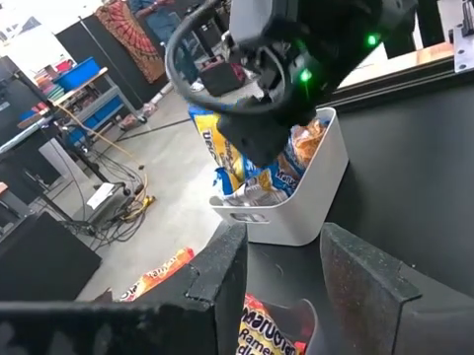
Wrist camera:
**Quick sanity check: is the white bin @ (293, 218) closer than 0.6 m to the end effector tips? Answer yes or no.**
yes

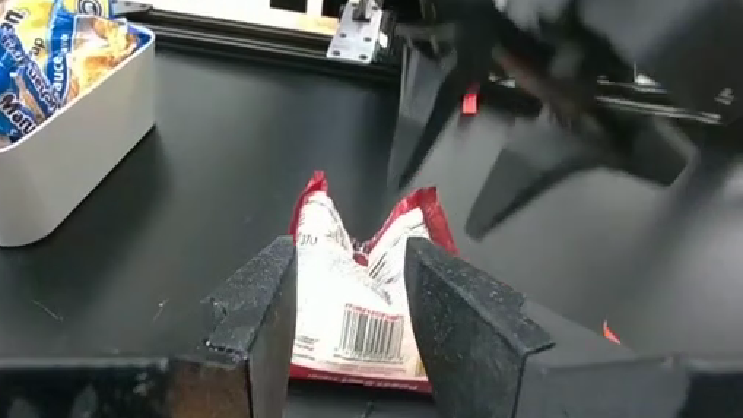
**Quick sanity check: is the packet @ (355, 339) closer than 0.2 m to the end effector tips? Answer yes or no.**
yes

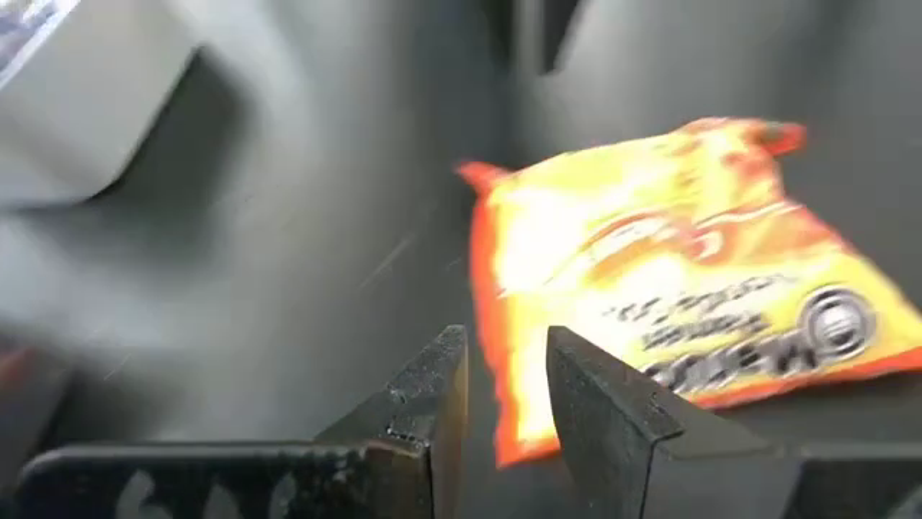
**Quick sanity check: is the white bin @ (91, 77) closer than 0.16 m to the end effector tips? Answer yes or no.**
no

